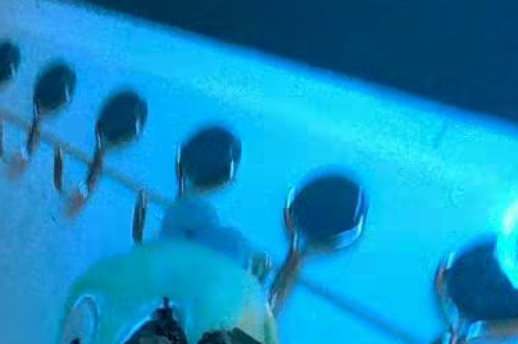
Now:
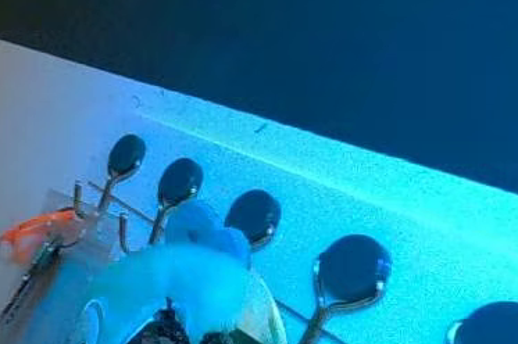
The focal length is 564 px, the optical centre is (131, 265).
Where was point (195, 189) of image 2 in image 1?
[68, 94]
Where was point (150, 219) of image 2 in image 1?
[26, 126]
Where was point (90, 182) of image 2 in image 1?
out of view
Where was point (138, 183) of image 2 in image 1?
[14, 90]
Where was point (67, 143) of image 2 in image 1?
out of view
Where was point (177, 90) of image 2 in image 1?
out of view
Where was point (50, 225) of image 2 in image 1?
out of view
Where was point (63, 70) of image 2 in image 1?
out of view
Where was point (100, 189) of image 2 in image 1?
out of view
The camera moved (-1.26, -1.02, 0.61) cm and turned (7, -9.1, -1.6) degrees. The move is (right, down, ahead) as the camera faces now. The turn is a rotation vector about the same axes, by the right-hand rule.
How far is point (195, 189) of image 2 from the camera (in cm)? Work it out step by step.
Match in image 1: (68, 94)
Lens distortion: small
With the camera's turn undone = (68, 94) rotated by (-7, 9.1, 1.6) degrees = (162, 167)
Parallax in x = 162 - 195 = -33 px
Pixels from centre = 162 - 131 = 31 px
Depth = (focal length * move right - pixels from centre * move ahead) / parallax = (564 * (-1.26) - 31 * 0.61) / (-33) = (-710.64 - 18.91) / (-33) = -729.55 / (-33) = 22.1 cm
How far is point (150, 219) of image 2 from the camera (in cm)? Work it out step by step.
Match in image 1: (26, 126)
Lens distortion: small
With the camera's turn undone = (26, 126) rotated by (-7, 9.1, 1.6) degrees = (121, 198)
Parallax in x = 121 - 150 = -29 px
Pixels from centre = 121 - 131 = -10 px
Depth = (focal length * move right - pixels from centre * move ahead) / parallax = (564 * (-1.26) - (-10) * 0.61) / (-29) = (-710.64 - (-6.1)) / (-29) = -704.54 / (-29) = 24.3 cm
